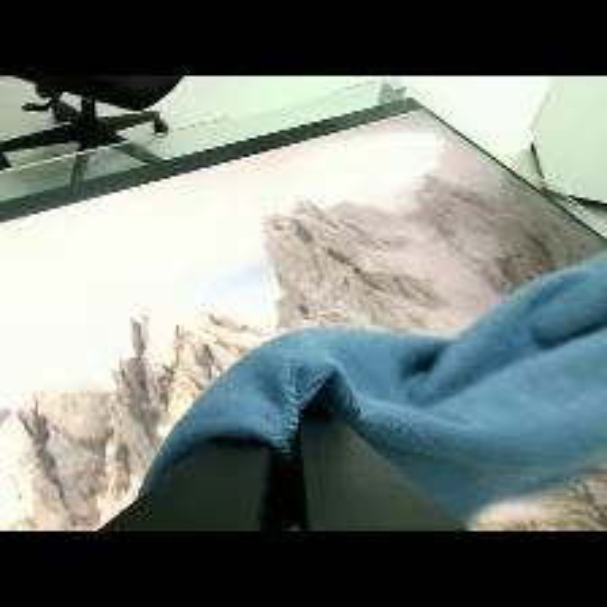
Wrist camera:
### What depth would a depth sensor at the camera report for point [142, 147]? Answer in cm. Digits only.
112.5

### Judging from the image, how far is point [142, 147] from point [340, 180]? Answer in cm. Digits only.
34.9

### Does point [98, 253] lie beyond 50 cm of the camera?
Yes

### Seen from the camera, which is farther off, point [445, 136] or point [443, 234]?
point [445, 136]

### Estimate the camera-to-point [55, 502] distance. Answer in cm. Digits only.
69.3

